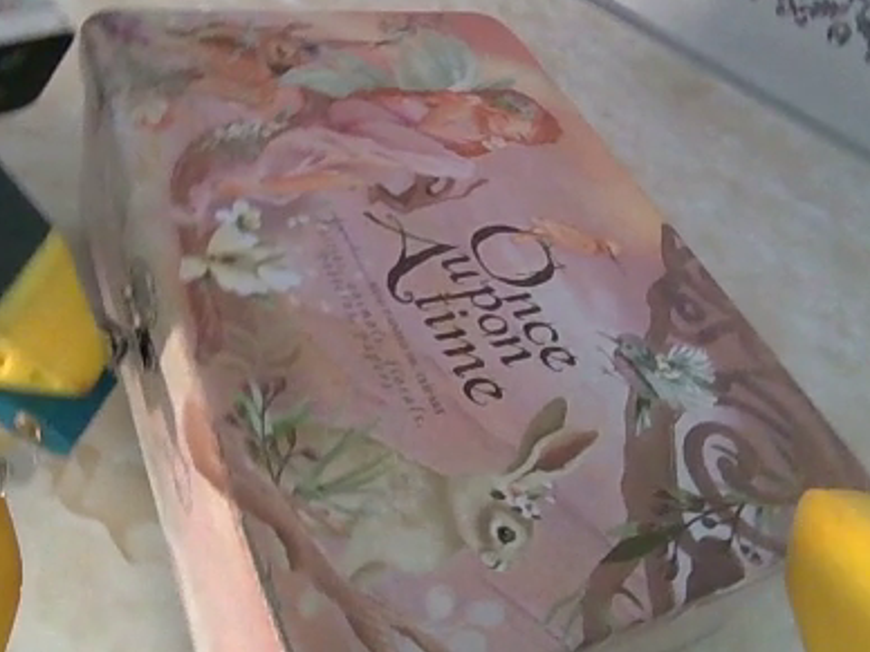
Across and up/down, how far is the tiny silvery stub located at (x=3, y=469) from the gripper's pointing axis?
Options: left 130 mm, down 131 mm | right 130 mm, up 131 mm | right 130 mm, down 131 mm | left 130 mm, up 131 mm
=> left 130 mm, down 131 mm
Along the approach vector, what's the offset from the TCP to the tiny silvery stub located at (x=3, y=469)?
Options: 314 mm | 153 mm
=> 153 mm
